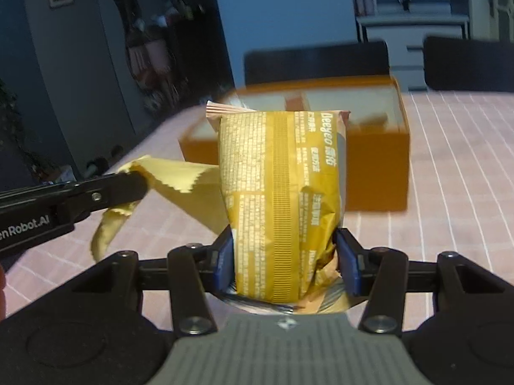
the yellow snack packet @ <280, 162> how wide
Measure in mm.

50 millimeters wide.

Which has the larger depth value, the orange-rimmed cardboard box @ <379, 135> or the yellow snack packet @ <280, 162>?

That's the orange-rimmed cardboard box.

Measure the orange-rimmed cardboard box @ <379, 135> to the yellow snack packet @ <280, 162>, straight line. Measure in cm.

Just about 23.2 centimeters.

